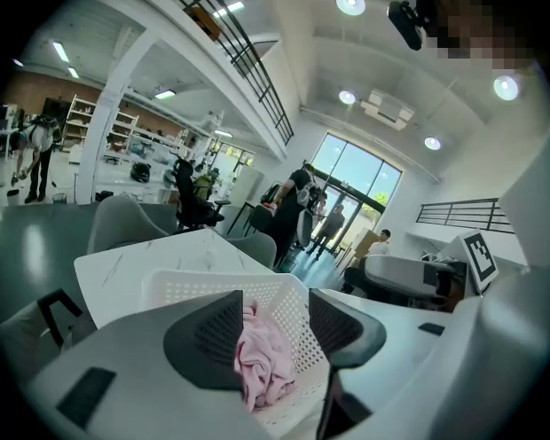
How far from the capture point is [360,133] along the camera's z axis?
13.154 feet

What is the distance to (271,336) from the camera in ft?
0.803

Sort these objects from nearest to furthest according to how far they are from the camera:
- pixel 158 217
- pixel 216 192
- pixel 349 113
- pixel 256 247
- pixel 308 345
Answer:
pixel 308 345 < pixel 256 247 < pixel 158 217 < pixel 349 113 < pixel 216 192

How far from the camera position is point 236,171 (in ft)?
20.099

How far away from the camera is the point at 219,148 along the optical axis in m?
6.390

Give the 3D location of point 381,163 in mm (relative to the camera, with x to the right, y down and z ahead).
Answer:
(4218, -2295, 4305)

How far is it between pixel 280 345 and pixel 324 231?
12.353ft

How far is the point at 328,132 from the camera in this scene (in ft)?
15.759

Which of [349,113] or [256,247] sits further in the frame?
[349,113]

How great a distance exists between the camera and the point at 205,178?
2.122m

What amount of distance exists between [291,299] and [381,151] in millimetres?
6263

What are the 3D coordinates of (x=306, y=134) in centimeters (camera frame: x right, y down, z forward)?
(129.3, -358.2, 498.2)

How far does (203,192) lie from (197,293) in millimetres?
2183

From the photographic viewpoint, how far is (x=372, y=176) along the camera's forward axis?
4.455m

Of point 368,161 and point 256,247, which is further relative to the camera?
point 368,161

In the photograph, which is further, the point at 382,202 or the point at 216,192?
the point at 216,192

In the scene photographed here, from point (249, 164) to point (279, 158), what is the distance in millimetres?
1485

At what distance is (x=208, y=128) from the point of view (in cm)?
228.4

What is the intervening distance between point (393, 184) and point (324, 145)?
10.561ft

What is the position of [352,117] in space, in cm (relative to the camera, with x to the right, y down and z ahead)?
(289.3, -390.2, 392.9)

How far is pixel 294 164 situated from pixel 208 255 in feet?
17.566

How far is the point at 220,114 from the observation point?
2.288 m

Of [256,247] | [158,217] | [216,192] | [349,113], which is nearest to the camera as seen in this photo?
[256,247]
